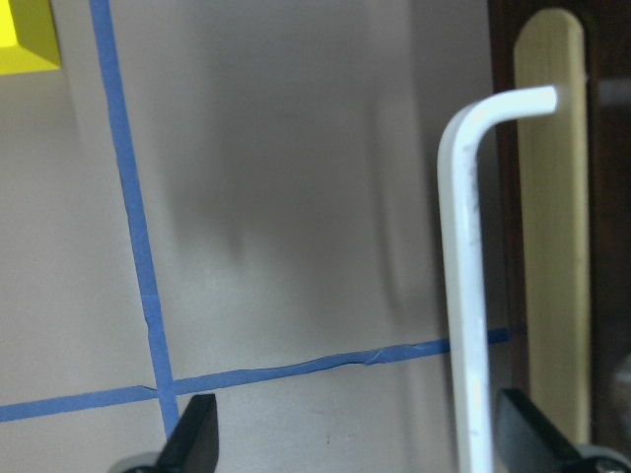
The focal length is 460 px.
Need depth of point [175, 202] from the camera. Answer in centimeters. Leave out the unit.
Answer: 27.6
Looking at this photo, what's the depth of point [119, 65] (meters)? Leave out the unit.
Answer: 0.257
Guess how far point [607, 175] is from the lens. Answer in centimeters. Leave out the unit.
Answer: 16.5
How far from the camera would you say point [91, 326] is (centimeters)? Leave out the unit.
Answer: 28.4
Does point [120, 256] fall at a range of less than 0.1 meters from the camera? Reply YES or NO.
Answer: NO
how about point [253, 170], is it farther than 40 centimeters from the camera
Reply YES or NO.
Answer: NO
